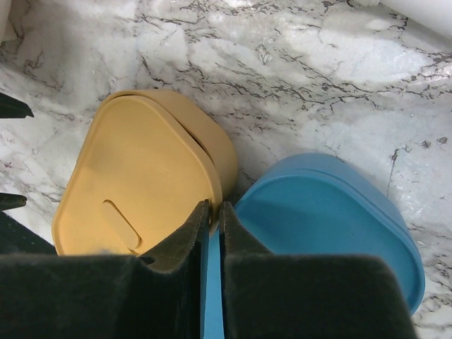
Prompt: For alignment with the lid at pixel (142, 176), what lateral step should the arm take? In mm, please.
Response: The horizontal offset in the image from the tool tip to the lid at pixel (142, 176) is 47 millimeters left.

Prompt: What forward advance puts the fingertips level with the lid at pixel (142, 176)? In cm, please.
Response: The forward offset of the lid at pixel (142, 176) from the gripper's fingertips along the gripper's axis is 3 centimeters.

